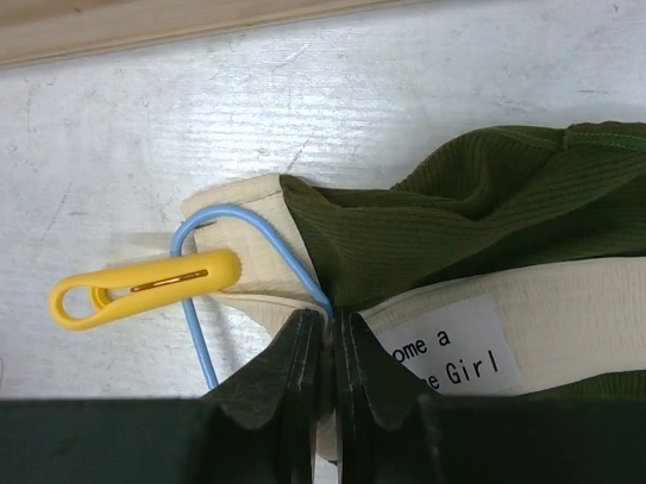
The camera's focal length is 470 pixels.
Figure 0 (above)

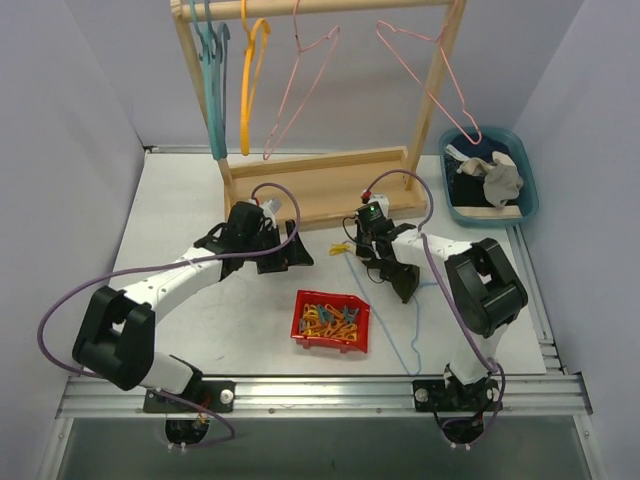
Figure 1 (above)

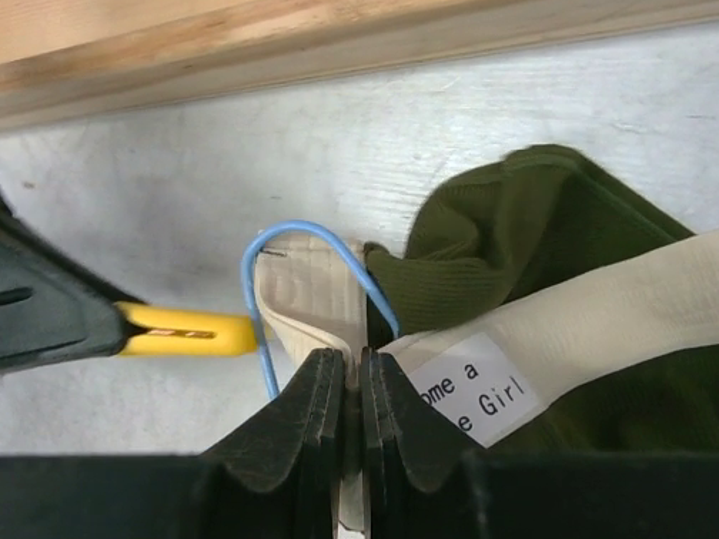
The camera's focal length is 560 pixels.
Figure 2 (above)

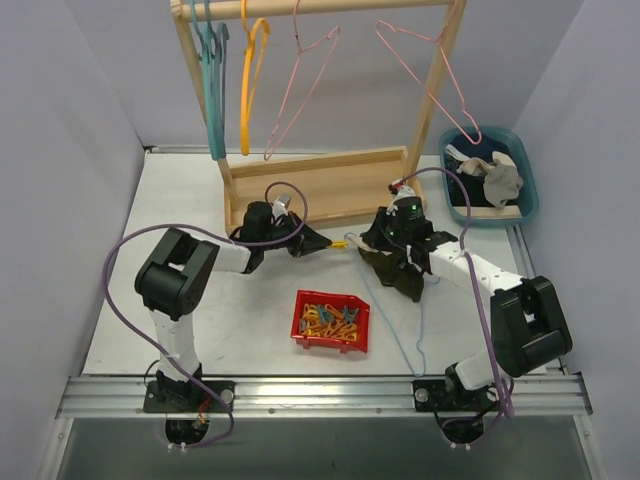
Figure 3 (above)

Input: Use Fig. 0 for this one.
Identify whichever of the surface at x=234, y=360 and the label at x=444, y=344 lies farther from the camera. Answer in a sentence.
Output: Of the surface at x=234, y=360 and the label at x=444, y=344, the more distant from the viewpoint is the surface at x=234, y=360.
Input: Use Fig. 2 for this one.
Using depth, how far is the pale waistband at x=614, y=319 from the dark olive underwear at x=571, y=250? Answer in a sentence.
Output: The straight-line distance between the pale waistband at x=614, y=319 and the dark olive underwear at x=571, y=250 is 2.8 cm.
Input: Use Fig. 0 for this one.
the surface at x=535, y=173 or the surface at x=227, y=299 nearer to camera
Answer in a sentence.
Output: Between the surface at x=535, y=173 and the surface at x=227, y=299, the one that comes first in depth is the surface at x=535, y=173.
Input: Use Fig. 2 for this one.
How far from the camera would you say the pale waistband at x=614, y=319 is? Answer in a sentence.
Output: From where the picture was taken, the pale waistband at x=614, y=319 is about 19.1 cm away.
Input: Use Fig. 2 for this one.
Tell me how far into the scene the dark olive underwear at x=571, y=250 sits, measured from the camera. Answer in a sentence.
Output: The depth of the dark olive underwear at x=571, y=250 is 20.2 cm.
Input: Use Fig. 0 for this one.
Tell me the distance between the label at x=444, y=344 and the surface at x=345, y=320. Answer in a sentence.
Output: The distance of the label at x=444, y=344 from the surface at x=345, y=320 is about 4.0 cm.
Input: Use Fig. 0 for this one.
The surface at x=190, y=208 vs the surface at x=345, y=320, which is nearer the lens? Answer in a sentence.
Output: Of the surface at x=190, y=208 and the surface at x=345, y=320, the lower depth value goes to the surface at x=345, y=320.
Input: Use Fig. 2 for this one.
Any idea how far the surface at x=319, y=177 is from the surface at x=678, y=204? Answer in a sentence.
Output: A string stretched from the surface at x=319, y=177 to the surface at x=678, y=204 would measure 14.6 cm.
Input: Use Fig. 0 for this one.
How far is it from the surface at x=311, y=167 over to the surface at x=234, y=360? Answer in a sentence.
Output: The distance separating the surface at x=311, y=167 and the surface at x=234, y=360 is roughly 7.6 cm.
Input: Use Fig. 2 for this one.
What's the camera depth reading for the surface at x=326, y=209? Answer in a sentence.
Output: The photo places the surface at x=326, y=209 at a depth of 25.8 cm.
